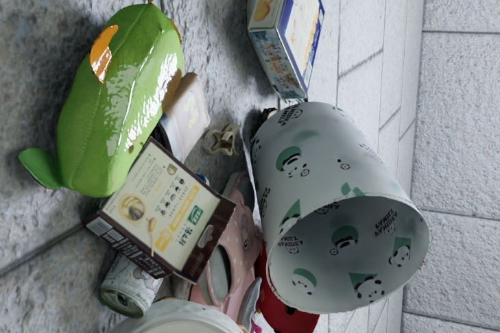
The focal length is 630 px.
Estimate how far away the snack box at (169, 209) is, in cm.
67.4
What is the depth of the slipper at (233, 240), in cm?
88.9
